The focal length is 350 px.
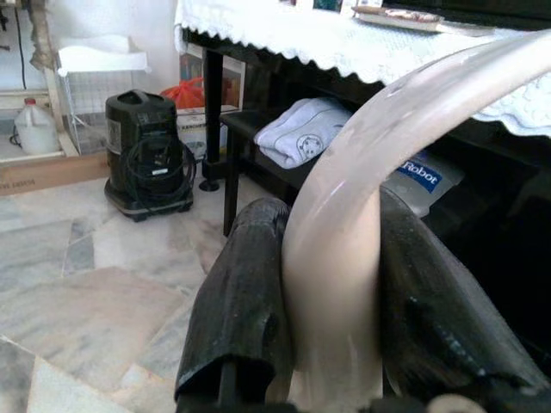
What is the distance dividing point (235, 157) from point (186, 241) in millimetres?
354

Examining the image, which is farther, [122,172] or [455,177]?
[122,172]

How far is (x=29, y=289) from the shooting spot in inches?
37.43

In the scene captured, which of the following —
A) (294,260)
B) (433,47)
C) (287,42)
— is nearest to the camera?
(294,260)

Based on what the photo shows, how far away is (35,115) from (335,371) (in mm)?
1774

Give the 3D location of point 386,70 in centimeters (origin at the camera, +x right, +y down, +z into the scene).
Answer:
(21.3, -25.0, 66.6)

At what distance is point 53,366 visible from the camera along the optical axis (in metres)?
0.796

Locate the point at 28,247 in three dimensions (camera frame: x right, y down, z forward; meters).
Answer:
(-0.766, 0.142, 1.079)

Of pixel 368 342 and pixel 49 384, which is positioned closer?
pixel 368 342

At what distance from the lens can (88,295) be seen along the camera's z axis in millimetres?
958

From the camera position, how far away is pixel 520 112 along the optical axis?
51.9 centimetres

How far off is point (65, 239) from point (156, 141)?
43.5cm

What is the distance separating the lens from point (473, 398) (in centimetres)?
7.6

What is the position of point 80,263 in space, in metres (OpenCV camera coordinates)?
(-0.588, 0.187, 1.048)

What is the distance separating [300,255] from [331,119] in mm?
801

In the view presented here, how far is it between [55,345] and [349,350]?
0.991m

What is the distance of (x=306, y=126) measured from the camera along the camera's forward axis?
2.662ft

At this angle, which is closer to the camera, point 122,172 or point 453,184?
point 453,184

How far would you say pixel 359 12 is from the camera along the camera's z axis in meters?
0.691

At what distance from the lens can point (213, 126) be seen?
4.441 ft

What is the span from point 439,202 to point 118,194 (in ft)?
3.374

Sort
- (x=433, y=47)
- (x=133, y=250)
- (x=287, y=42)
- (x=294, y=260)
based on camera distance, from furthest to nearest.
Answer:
(x=133, y=250) → (x=287, y=42) → (x=433, y=47) → (x=294, y=260)

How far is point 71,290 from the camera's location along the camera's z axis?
964 mm
